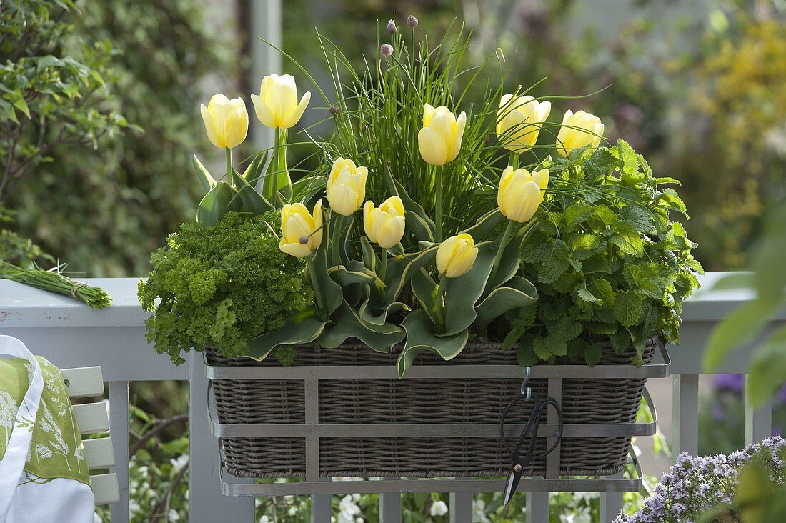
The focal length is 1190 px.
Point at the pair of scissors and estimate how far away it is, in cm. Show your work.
Location: (527, 435)
Endpoints: (505, 504), (529, 369)
Size in the image = √((529 − 505)² + (504 − 369)²) = 137 px
Real size ≈ 17.2 cm
Distance = focal length × real size ÷ size in the image = 1190 × 17.2 ÷ 137 = 149.4 cm
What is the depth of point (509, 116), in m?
1.537
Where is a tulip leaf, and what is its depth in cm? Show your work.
Location: (466, 293)
Endpoints: (446, 335), (489, 243)
Size in the image = √((489 − 446)² + (335 − 243)²) = 102 px
Real size ≈ 12.3 cm
Distance = focal length × real size ÷ size in the image = 1190 × 12.3 ÷ 102 = 143.5 cm
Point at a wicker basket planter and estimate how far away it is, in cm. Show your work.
Location: (414, 413)
Endpoints: (219, 416), (652, 429)
Size in the image = √((652 − 219)² + (429 − 416)²) = 433 px
Real size ≈ 55.7 cm
Distance = focal length × real size ÷ size in the image = 1190 × 55.7 ÷ 433 = 153.1 cm
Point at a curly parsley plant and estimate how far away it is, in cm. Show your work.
Location: (220, 286)
Endpoints: (146, 321), (300, 259)
Size in the image = √((300 − 146)² + (321 − 259)²) = 166 px
Real size ≈ 20.2 cm
Distance = focal length × real size ÷ size in the image = 1190 × 20.2 ÷ 166 = 144.8 cm
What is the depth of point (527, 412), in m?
1.521
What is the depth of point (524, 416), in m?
1.522
